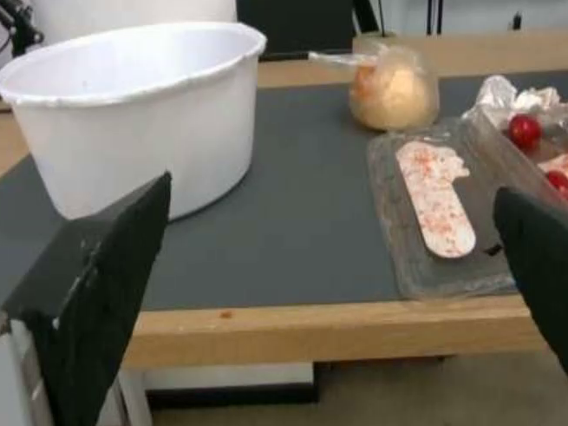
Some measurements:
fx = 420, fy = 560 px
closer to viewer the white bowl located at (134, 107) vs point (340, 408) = the white bowl located at (134, 107)
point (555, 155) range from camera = 35.5 cm
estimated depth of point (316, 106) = 53.7 cm
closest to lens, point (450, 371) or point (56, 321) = point (56, 321)
